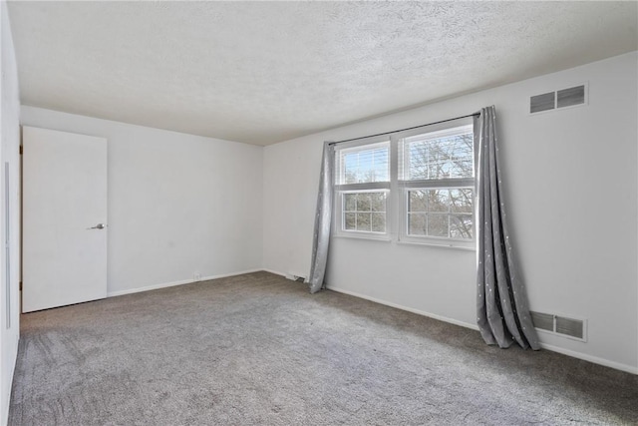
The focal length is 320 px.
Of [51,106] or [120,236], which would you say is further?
[120,236]

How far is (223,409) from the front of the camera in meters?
1.95

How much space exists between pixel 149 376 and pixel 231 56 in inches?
97.2

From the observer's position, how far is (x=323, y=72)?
273 centimetres

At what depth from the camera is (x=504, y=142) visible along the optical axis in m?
3.00

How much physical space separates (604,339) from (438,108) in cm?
254

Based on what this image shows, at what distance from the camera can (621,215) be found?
2.39m

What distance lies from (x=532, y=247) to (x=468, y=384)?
54.2 inches

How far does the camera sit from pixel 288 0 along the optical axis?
1.77 meters

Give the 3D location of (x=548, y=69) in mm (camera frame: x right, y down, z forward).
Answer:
(1912, -1194, 2643)

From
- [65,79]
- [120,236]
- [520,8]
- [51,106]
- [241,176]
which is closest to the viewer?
[520,8]

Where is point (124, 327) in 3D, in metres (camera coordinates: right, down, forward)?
(-1.97, 1.16, 3.21)

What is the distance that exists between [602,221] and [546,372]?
4.06ft

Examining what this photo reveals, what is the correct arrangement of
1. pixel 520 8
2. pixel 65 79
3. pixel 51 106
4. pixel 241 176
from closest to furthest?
pixel 520 8 < pixel 65 79 < pixel 51 106 < pixel 241 176

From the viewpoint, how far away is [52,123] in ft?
12.7

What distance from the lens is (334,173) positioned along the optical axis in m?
4.67

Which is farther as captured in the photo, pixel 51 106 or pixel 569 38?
pixel 51 106

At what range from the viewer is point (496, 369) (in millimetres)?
2436

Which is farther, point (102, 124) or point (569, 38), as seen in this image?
point (102, 124)

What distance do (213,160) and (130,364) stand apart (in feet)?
11.7

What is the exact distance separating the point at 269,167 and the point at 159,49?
11.8 ft

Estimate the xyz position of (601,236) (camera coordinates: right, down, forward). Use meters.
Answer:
(2.21, 0.19, 2.49)

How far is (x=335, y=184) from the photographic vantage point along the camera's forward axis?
4.68 m
